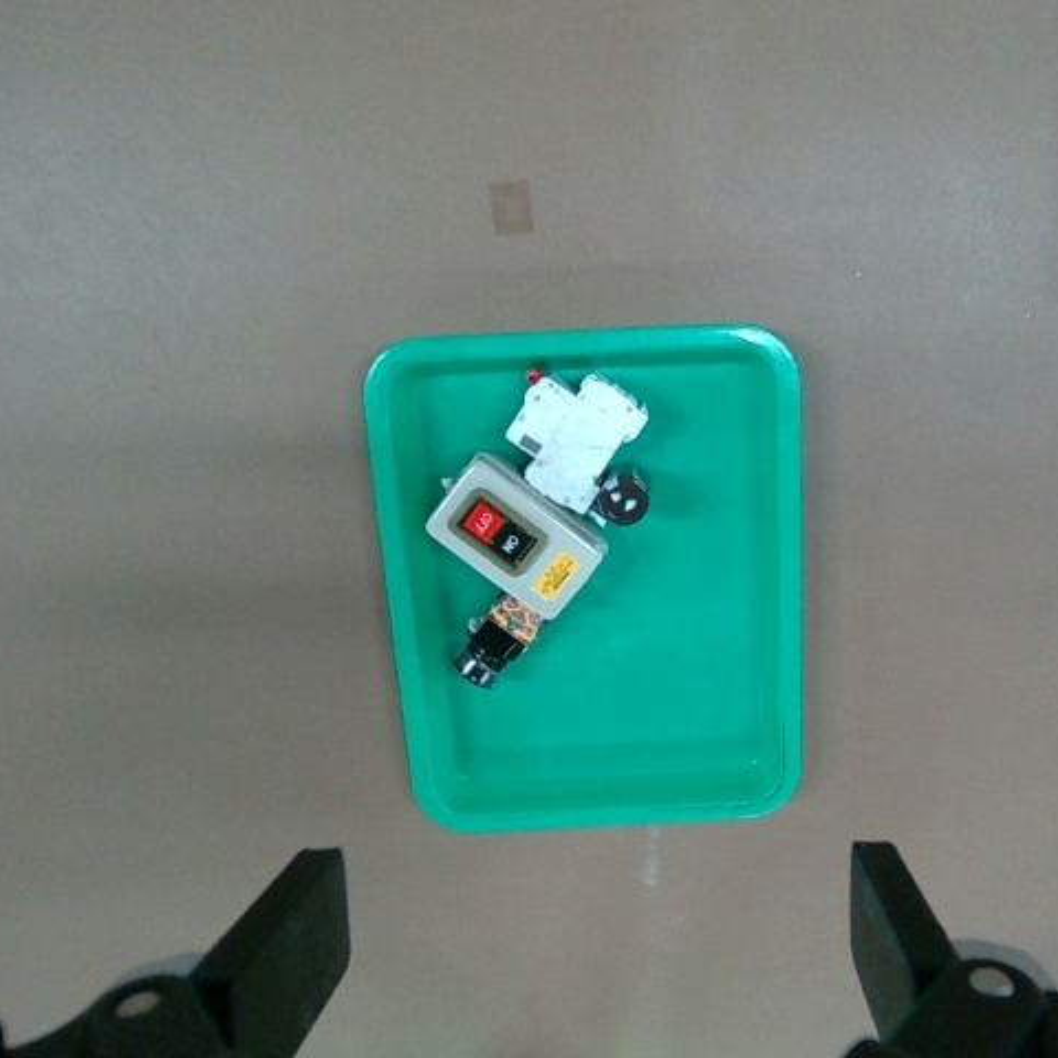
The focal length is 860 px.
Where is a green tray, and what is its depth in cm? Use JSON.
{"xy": [653, 704], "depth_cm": 59.9}
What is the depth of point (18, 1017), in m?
0.656
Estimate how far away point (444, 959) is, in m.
0.651
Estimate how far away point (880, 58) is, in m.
0.497
